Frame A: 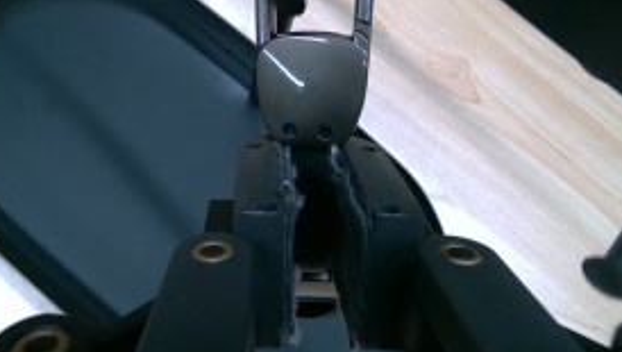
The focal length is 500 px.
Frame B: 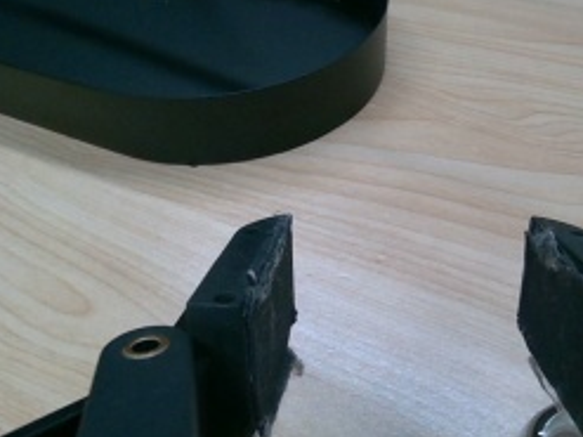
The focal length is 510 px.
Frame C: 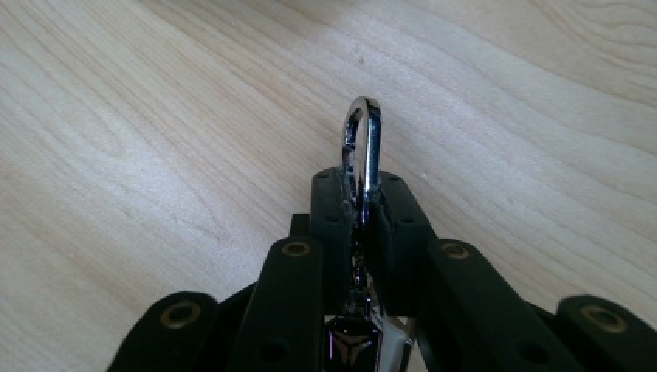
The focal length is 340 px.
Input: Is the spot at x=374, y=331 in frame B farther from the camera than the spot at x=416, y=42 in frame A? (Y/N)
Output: N
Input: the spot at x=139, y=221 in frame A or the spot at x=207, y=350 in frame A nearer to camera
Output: spot at x=207, y=350 in frame A
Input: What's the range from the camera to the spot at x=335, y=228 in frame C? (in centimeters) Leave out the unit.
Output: 8.0
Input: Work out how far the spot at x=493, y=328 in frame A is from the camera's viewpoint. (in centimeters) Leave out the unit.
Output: 6.1
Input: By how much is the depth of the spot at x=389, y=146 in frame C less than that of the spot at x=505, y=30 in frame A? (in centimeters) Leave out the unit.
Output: 19.6
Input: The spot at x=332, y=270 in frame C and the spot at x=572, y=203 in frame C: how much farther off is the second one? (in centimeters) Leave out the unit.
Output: 4.0
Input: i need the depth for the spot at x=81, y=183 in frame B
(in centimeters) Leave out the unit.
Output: 20.4
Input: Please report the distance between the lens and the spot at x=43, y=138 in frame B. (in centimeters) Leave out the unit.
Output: 22.5
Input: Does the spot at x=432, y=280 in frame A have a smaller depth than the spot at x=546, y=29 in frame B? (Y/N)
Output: Y
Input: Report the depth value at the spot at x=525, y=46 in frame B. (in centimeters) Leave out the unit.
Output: 24.8
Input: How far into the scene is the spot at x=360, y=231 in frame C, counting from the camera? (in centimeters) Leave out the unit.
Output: 9.3
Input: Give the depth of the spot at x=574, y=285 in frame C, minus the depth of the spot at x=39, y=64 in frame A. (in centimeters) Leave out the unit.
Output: -13.2
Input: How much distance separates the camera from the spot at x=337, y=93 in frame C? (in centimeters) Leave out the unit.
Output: 12.1
